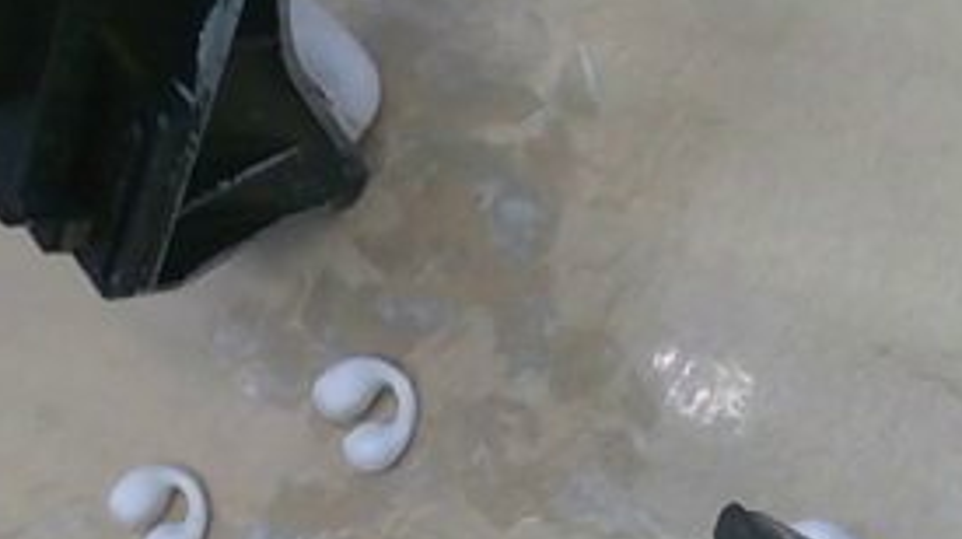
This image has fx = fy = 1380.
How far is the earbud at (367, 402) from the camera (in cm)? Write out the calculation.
True span ≈ 2.6 cm
Opposite edges: (344, 361), (398, 455)
Span in pixels = √((398 - 344)² + (455 - 361)²) = 108 px
Depth = focal length × true span / span in pixels = 1380 × 2.6 / 108 = 33.2 cm
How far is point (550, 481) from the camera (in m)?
0.315
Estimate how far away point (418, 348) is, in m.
0.339
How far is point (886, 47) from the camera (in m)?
0.302
